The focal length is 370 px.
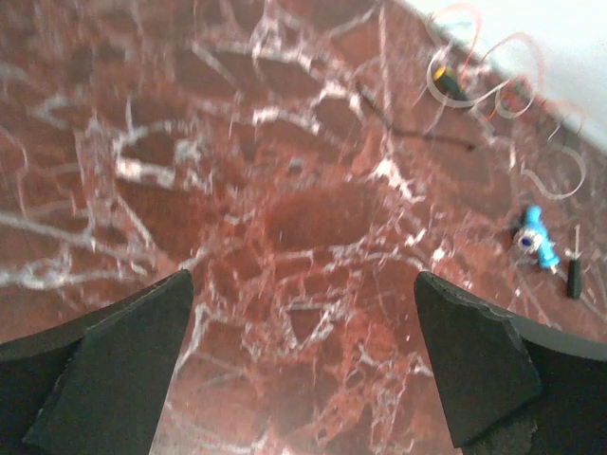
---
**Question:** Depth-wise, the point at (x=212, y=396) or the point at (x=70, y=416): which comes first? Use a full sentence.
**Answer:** From the camera's viewpoint, the closer of the point at (x=212, y=396) and the point at (x=70, y=416) is the point at (x=70, y=416).

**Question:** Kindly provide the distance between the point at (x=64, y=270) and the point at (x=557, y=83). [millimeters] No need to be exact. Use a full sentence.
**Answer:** Taking depth into account, the point at (x=64, y=270) and the point at (x=557, y=83) are 840 mm apart.

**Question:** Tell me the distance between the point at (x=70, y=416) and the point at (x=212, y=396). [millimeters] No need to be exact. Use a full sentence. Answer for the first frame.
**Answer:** The point at (x=212, y=396) lies at a distance from the point at (x=70, y=416) of about 281 mm.

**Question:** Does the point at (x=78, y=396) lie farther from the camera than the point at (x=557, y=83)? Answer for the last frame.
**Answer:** no

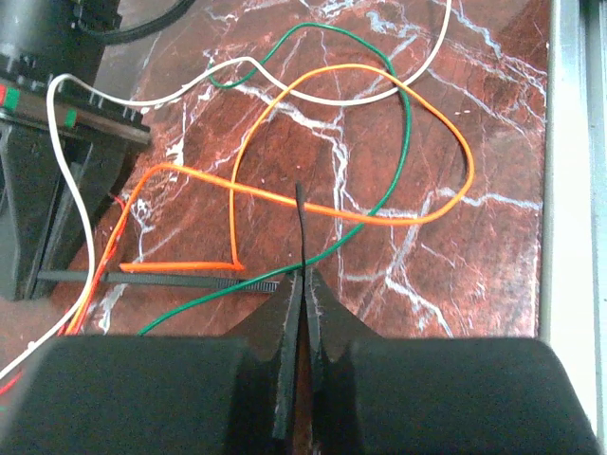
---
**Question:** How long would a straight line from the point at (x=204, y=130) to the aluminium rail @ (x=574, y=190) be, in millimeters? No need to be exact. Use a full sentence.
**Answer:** The actual distance between the point at (x=204, y=130) and the aluminium rail @ (x=574, y=190) is close to 177 mm.

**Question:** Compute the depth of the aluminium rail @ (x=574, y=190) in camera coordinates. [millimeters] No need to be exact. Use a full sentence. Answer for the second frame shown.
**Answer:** The camera sees the aluminium rail @ (x=574, y=190) at a depth of 143 mm.

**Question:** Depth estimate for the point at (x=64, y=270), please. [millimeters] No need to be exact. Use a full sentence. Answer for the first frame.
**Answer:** Along the camera's viewing axis, the point at (x=64, y=270) is 293 mm out.

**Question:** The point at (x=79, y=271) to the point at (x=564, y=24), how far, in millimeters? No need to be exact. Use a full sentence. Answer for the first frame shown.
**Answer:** The Euclidean distance from the point at (x=79, y=271) to the point at (x=564, y=24) measures 754 mm.

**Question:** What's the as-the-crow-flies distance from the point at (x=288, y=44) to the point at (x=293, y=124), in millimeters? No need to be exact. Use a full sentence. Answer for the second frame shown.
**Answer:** The point at (x=293, y=124) lies at a distance from the point at (x=288, y=44) of about 63 mm.

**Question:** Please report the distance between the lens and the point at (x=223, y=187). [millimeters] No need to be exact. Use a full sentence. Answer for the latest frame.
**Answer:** Measured from the camera, the point at (x=223, y=187) is 185 mm away.

